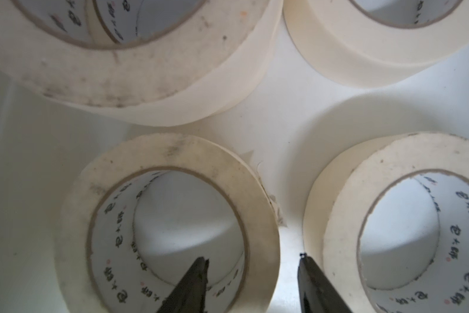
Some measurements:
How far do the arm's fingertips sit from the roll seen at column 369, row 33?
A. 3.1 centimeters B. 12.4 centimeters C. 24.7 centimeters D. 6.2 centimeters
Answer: B.
